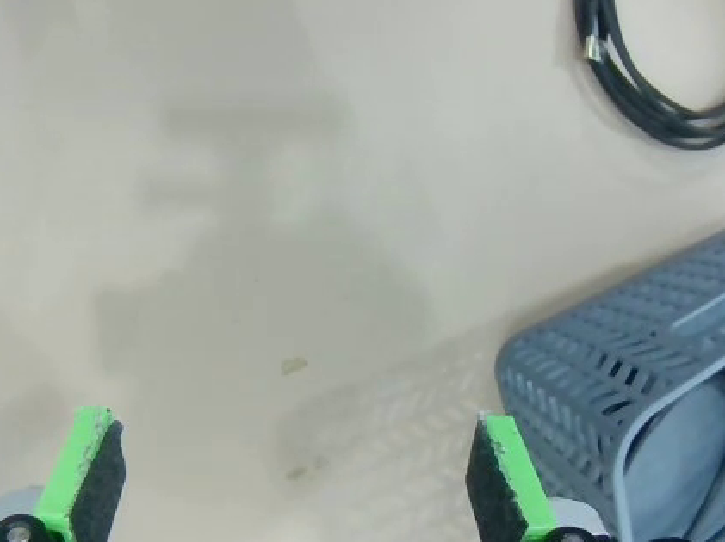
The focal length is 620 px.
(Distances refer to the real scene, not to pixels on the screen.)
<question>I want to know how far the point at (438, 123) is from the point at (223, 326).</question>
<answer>Approx. 14.3 centimeters</answer>
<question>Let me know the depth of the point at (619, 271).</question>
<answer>Approx. 33.8 centimeters</answer>
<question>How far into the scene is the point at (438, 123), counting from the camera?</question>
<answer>Approx. 29.9 centimeters</answer>
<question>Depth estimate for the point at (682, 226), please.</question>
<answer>Approx. 34.4 centimeters</answer>
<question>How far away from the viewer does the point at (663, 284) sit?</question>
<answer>Approx. 31.2 centimeters</answer>
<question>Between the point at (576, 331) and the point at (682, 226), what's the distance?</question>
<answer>Approx. 11.1 centimeters</answer>
